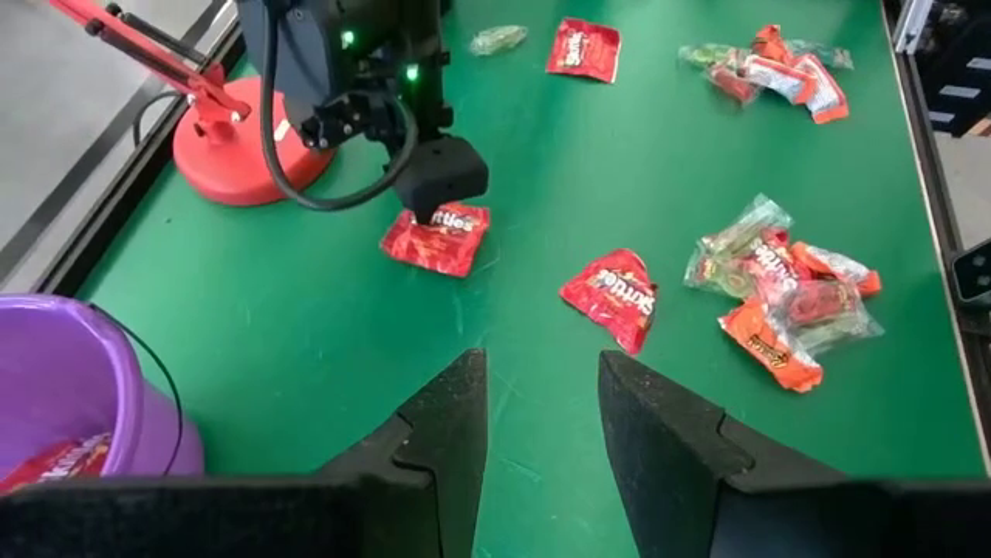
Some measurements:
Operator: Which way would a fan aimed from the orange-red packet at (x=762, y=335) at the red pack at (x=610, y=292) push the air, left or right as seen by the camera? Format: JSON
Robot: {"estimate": "left"}
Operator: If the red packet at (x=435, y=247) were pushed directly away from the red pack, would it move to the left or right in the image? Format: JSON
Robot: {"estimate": "left"}
